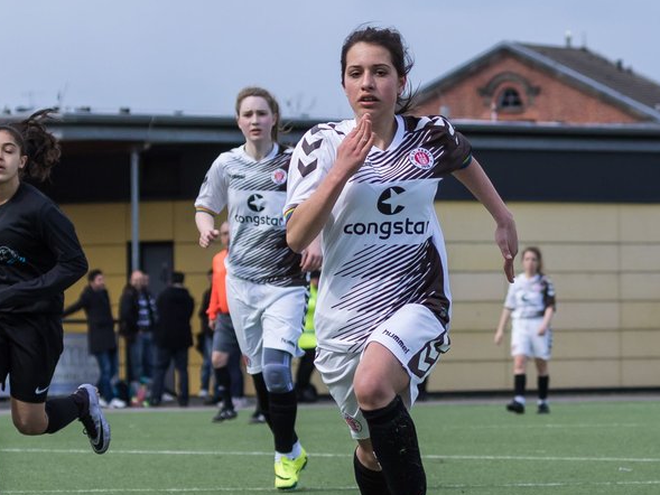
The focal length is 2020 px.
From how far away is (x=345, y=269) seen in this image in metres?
6.66

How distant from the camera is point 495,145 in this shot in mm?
32262

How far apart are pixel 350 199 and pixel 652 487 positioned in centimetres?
506

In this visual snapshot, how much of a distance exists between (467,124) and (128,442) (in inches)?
654

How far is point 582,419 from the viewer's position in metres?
20.7

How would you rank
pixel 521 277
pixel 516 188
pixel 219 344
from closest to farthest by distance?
pixel 219 344 < pixel 521 277 < pixel 516 188

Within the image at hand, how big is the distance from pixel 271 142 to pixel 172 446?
4661mm

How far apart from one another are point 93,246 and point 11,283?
921 inches

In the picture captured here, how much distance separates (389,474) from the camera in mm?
6389

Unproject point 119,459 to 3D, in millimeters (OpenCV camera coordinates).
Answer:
(-1480, 1492, 14217)

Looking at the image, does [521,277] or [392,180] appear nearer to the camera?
[392,180]

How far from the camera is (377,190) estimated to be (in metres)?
6.57

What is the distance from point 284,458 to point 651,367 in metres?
23.3

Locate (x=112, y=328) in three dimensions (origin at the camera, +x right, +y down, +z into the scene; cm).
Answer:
(-292, 109, 2725)

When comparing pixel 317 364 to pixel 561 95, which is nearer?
pixel 317 364

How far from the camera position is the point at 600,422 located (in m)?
19.8

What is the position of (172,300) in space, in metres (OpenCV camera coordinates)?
(-2.18, 0.74, 27.96)

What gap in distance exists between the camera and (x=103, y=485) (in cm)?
1170

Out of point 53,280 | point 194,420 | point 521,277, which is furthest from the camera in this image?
point 521,277

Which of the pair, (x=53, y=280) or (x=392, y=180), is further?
(x=53, y=280)

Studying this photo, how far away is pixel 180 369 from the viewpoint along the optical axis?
93.4ft

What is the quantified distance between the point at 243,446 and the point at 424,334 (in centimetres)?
939

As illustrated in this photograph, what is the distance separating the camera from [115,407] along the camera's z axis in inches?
1094
